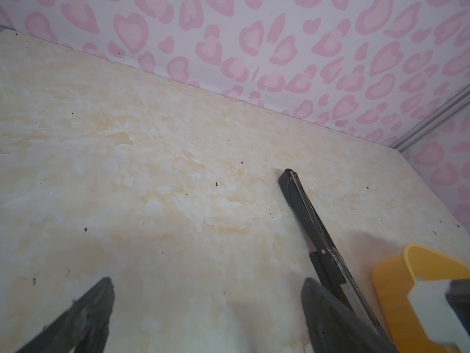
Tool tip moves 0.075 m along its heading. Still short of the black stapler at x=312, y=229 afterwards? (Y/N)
Y
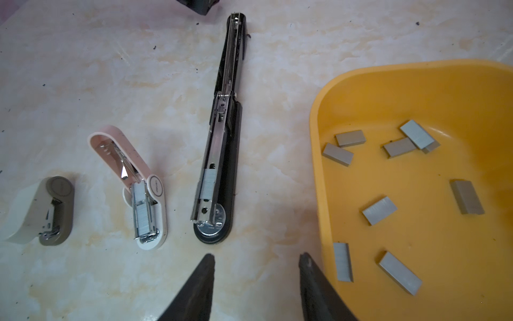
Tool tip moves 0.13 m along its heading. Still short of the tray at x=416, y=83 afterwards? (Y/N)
N
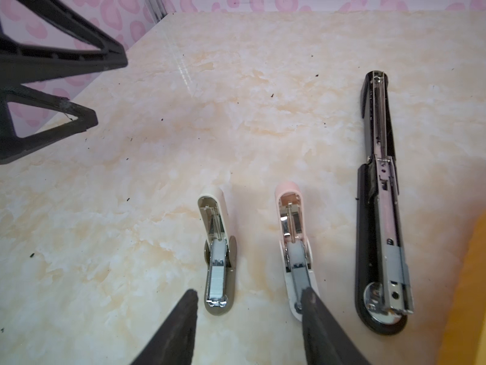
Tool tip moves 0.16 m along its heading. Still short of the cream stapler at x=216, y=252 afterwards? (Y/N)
N
